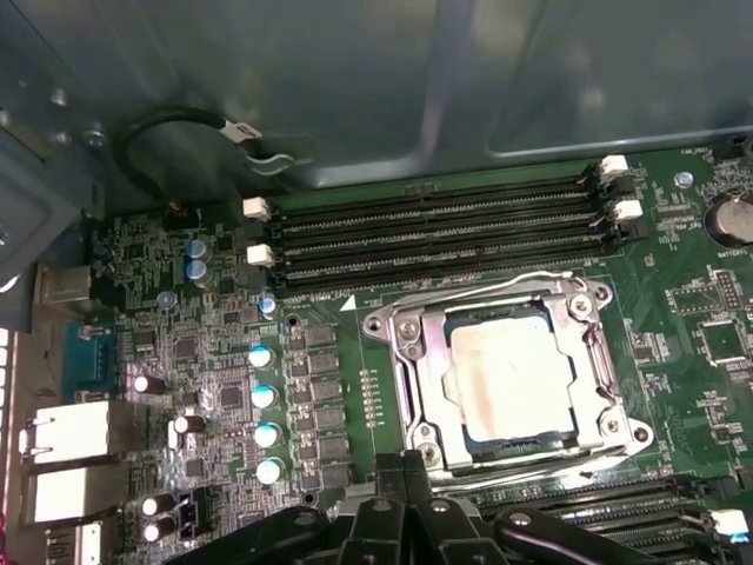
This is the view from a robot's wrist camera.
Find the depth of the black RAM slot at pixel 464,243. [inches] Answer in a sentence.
I'd say 8 inches.
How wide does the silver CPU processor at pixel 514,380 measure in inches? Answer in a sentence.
My estimate is 3 inches.
